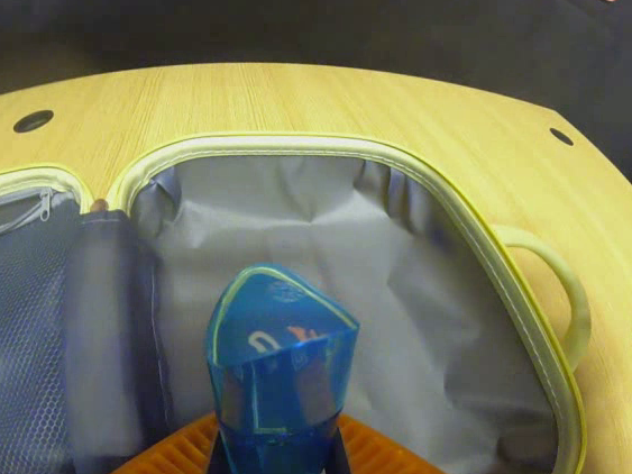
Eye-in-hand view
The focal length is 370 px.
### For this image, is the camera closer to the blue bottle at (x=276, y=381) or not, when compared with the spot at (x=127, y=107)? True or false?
true

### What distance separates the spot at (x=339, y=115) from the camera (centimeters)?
44.2 cm

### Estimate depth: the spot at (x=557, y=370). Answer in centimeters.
15.6 cm

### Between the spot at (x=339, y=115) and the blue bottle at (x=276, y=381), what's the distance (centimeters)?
42.2 cm

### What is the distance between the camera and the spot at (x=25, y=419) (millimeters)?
116 mm

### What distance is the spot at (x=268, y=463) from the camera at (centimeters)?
9.6 cm

